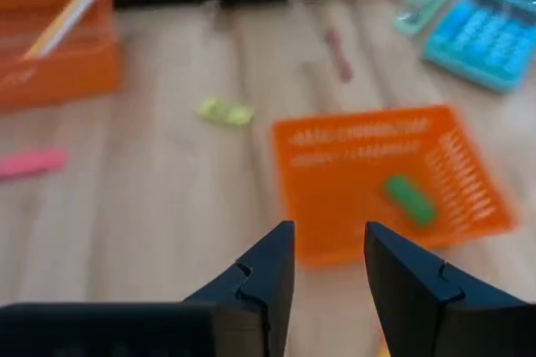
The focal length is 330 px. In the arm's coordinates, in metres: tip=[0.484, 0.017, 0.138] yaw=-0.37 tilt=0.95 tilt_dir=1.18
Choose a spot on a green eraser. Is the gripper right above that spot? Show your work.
Green eraser: at (408, 199)
Spot straight below the gripper: (313, 318)
Error right in the image ≈ 0.080 m
Error up in the image ≈ 0.092 m
Image right, in the arm's axes = (cos(yaw), sin(yaw)) = (cos(-0.37), sin(-0.37)) = (0.932, -0.362)
Image up, in the arm's axes = (-sin(yaw), cos(yaw)) = (0.362, 0.932)
Move = error right · image right + error up · image up = 0.080 · (0.932, -0.362) + 0.092 · (0.362, 0.932) = (0.108, 0.057) m
Target = tip + move = (0.484, 0.017) + (0.108, 0.057) = (0.592, 0.074) m
Length of the move = √(0.108² + 0.057²) = 0.122 m
Lined up (within 0.02 m)? 0.122 ≥ 0.02, so no
